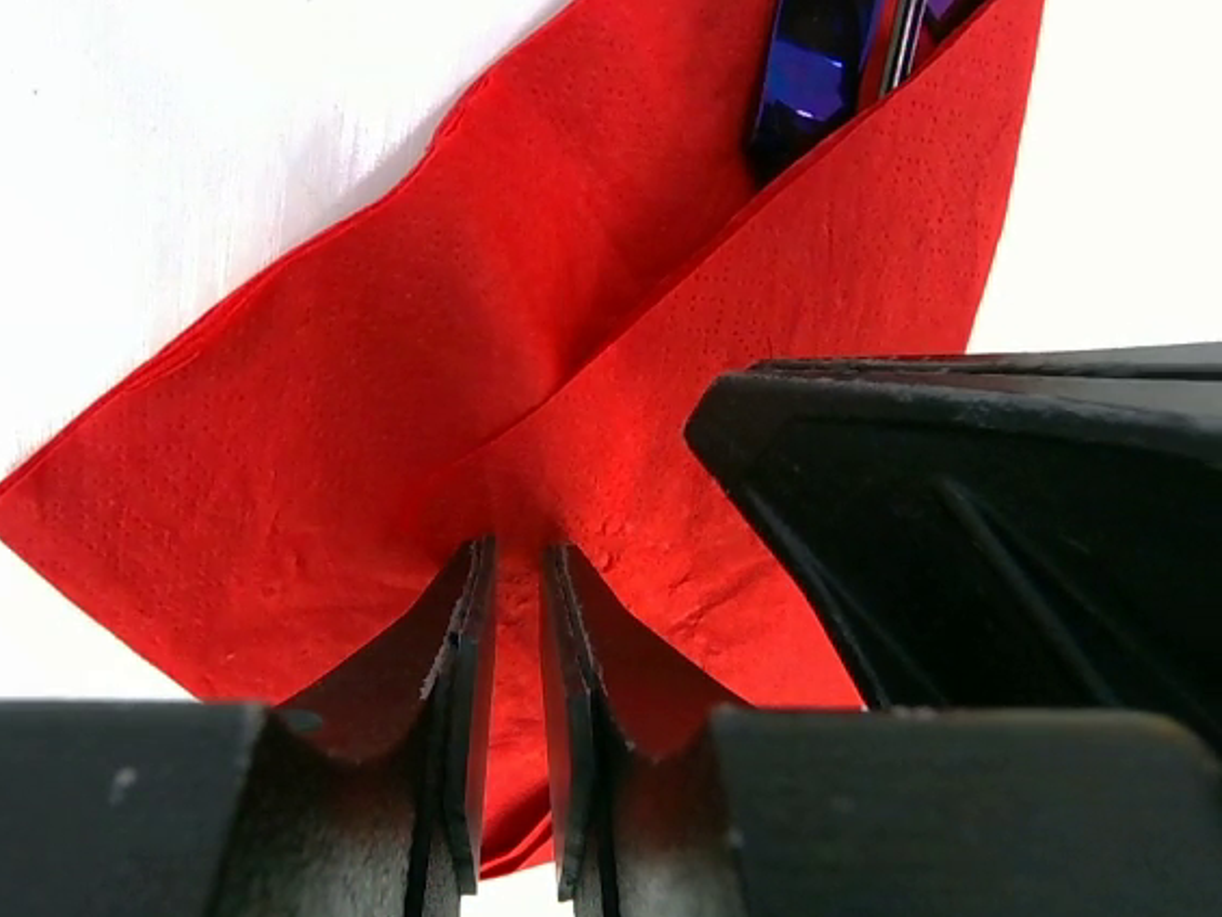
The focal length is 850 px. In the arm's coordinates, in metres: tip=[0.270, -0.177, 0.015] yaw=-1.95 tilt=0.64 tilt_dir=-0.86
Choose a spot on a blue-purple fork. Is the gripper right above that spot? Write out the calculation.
Blue-purple fork: pixel (809, 52)
Going straight down, the gripper lands at: (508, 566)
Offset right in the picture ≈ 0.050 m
Offset up in the picture ≈ 0.085 m
Picture right, in the arm's axes = (cos(yaw), sin(yaw)) = (cos(-1.95), sin(-1.95)) = (-0.370, -0.929)
Picture up, in the arm's axes = (-sin(yaw), cos(yaw)) = (0.929, -0.370)
Move = offset right × picture right + offset up × picture up = 0.050 × (-0.370, -0.929) + 0.085 × (0.929, -0.370) = (0.060, -0.078) m
Target = tip + move = (0.270, -0.177) + (0.060, -0.078) = (0.330, -0.255) m
Distance to move = √(0.060² + (-0.078)²) = 0.098 m
Lined up (within 0.02 m)? 0.098 ≥ 0.02, so no
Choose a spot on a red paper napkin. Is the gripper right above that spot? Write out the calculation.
Red paper napkin: pixel (379, 377)
Going straight down, the gripper lands at: (508, 566)
Offset right in the picture ≈ -0.021 m
Offset up in the picture ≈ 0.036 m
Picture right, in the arm's axes = (cos(yaw), sin(yaw)) = (cos(-1.95), sin(-1.95)) = (-0.370, -0.929)
Picture up, in the arm's axes = (-sin(yaw), cos(yaw)) = (0.929, -0.370)
Move = offset right × picture right + offset up × picture up = -0.021 × (-0.370, -0.929) + 0.036 × (0.929, -0.370) = (0.041, 0.006) m
Target = tip + move = (0.270, -0.177) + (0.041, 0.006) = (0.311, -0.171) m
Distance to move = √(0.041² + 0.006²) = 0.041 m
Lined up (within 0.02 m)? 0.041 ≥ 0.02, so no
